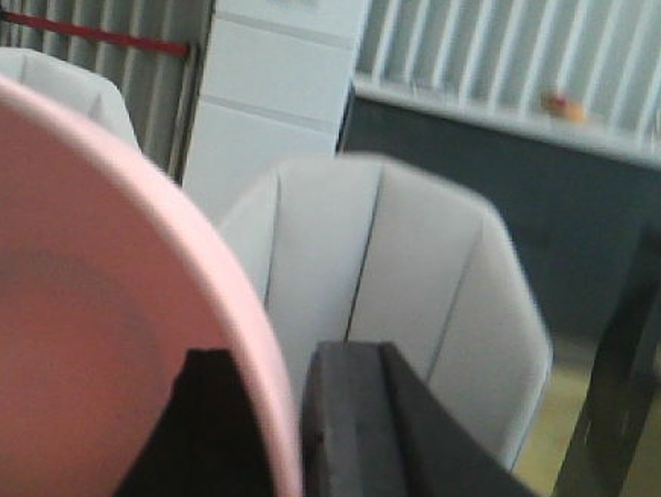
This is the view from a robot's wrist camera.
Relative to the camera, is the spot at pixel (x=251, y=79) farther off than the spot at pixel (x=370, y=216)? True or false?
True.
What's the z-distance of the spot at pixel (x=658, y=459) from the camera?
The spot at pixel (x=658, y=459) is at a depth of 143.2 cm.
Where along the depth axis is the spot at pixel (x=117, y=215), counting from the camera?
Seen from the camera, the spot at pixel (x=117, y=215) lies at a depth of 12.4 cm.
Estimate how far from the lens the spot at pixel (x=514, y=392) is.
Judging by eye, the spot at pixel (x=514, y=392) is 94.8 cm from the camera.
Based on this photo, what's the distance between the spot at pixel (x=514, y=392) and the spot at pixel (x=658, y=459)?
In the real scene, the spot at pixel (x=514, y=392) and the spot at pixel (x=658, y=459) are separated by 63.8 cm, point to point.
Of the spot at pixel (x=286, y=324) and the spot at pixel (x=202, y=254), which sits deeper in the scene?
Comparing the spot at pixel (x=202, y=254) and the spot at pixel (x=286, y=324), the more distant object is the spot at pixel (x=286, y=324).
